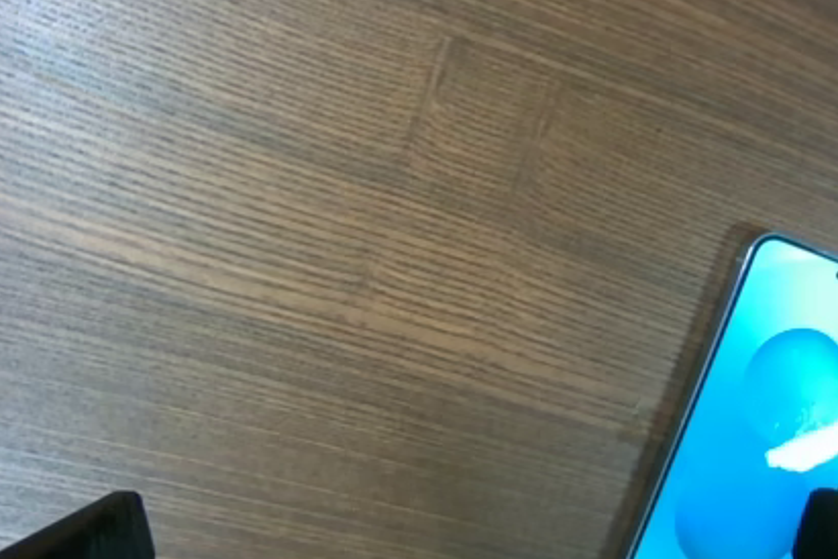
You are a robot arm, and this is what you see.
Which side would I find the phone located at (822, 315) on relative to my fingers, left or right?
The side of the gripper that the phone located at (822, 315) is on is the right.
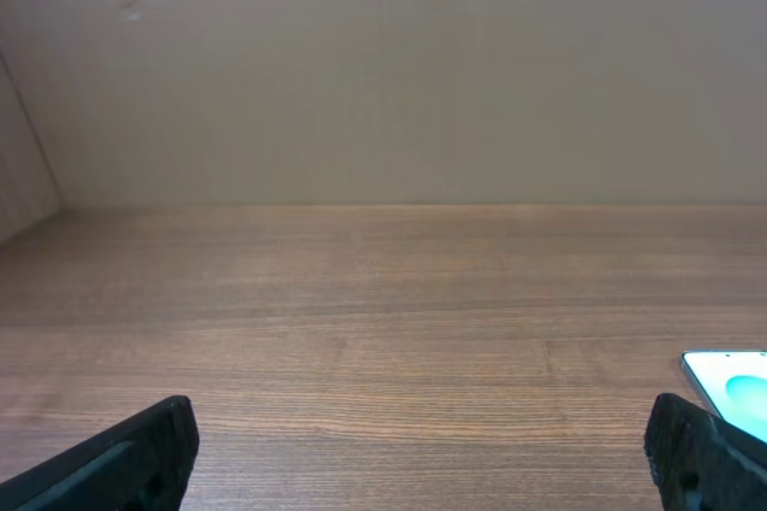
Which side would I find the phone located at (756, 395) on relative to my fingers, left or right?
The side of the gripper that the phone located at (756, 395) is on is the right.
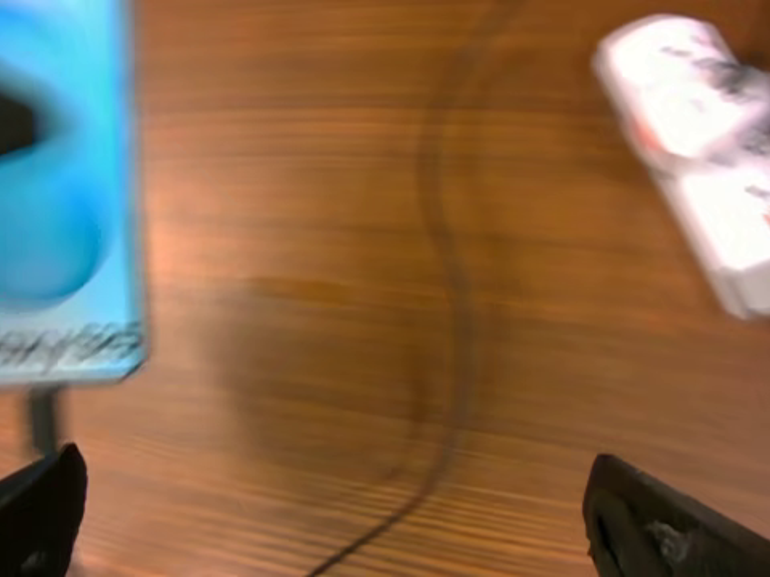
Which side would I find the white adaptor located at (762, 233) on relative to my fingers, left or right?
The side of the gripper that the white adaptor located at (762, 233) is on is the right.
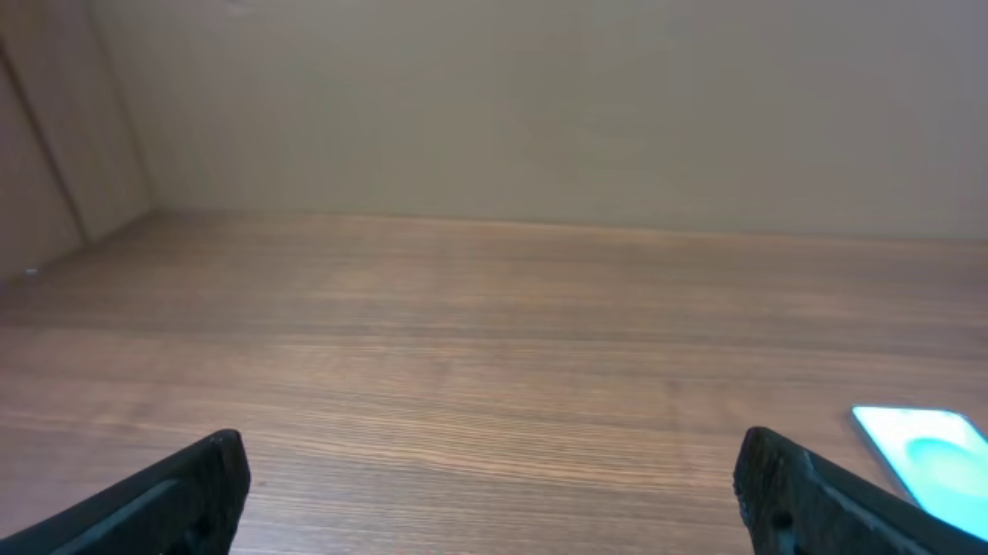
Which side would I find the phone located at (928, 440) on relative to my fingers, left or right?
The side of the gripper that the phone located at (928, 440) is on is the right.
